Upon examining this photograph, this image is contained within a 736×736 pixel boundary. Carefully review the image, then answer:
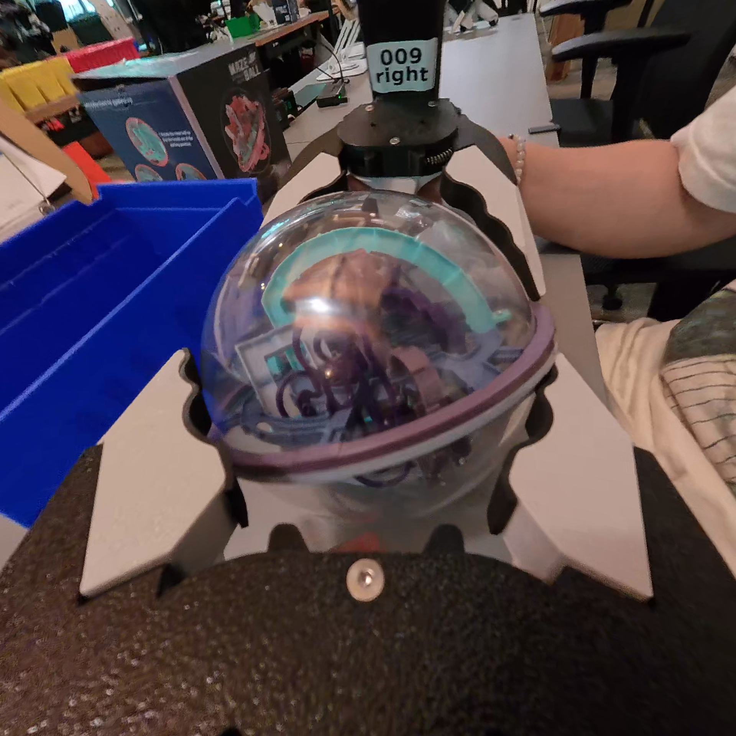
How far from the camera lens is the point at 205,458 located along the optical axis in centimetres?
7.5

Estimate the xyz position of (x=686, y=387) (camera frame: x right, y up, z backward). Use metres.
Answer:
(0.231, -0.014, -0.224)

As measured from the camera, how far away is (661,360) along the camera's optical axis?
263mm

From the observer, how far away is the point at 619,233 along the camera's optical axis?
10.88 inches

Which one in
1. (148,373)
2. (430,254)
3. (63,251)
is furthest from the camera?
(63,251)

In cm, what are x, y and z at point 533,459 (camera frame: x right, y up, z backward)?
(4.1, -2.2, -7.6)

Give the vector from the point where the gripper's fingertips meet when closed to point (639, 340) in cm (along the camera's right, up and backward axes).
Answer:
(25.8, 1.2, -14.0)

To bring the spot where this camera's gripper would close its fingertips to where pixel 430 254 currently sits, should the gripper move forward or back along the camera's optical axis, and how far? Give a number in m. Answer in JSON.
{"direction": "back", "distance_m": 0.040}

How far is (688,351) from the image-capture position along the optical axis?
0.768ft

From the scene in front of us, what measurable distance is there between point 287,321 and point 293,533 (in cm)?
7.1

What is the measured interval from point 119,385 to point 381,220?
0.652 feet

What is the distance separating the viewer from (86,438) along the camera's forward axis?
0.189 m

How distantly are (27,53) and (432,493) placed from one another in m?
2.766

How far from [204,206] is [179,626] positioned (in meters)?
0.374

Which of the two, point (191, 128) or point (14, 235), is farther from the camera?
point (191, 128)

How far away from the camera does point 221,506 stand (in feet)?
0.217

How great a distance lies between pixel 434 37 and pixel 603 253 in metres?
0.244

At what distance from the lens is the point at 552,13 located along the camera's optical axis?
945 mm

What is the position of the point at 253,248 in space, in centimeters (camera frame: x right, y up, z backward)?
(-4.7, 4.9, -12.7)

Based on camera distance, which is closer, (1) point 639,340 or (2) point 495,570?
(2) point 495,570

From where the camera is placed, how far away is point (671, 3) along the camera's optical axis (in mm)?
834

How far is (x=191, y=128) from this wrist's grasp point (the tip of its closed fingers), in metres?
0.405

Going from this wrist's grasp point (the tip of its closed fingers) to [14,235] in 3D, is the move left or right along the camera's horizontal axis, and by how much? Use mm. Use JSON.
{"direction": "left", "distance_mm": 328}

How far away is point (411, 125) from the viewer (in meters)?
0.188

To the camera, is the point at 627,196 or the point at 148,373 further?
the point at 627,196

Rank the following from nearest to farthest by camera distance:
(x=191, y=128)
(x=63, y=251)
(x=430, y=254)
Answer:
(x=430, y=254) → (x=63, y=251) → (x=191, y=128)

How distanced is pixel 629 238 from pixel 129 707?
392 mm
